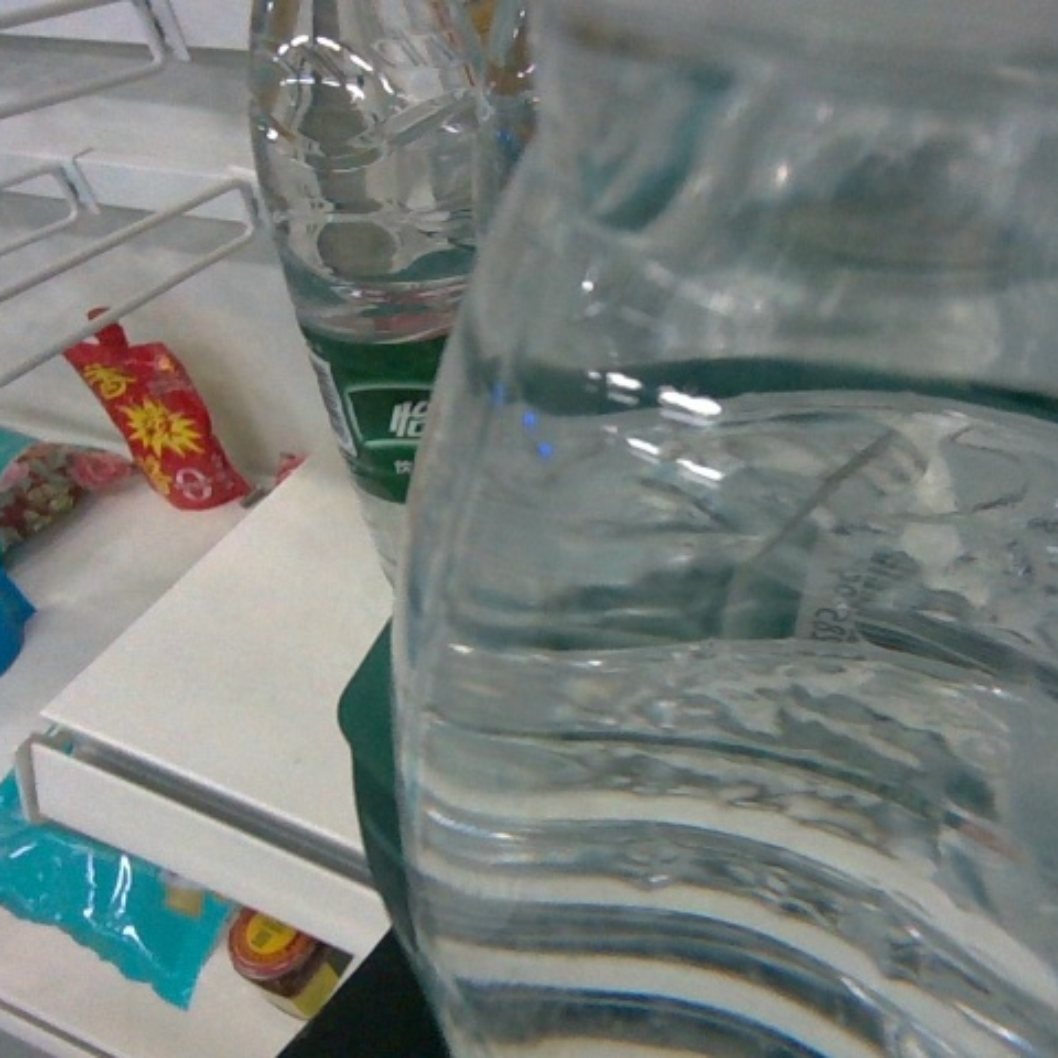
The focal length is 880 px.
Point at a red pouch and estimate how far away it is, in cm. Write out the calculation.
Position in the image: (142, 384)
Endpoints: (102, 329), (219, 503)
Span in pixels = sqrt((219 - 102)**2 + (503 - 329)**2) = 210 px
Actual span ~ 16.0 cm
Depth = focal length * actual span / span in pixels = 880 * 16.0 / 210 = 67.0 cm
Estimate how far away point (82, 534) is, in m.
0.715
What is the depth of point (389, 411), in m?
0.232
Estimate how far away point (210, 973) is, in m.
0.464
